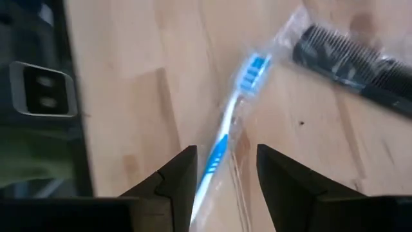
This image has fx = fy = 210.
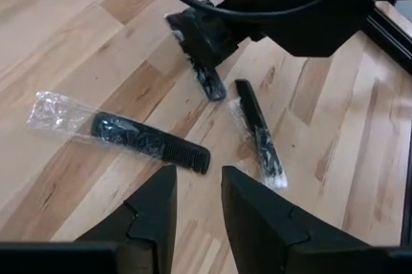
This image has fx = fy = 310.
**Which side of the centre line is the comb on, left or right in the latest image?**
left

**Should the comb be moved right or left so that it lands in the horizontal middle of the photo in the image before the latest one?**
left

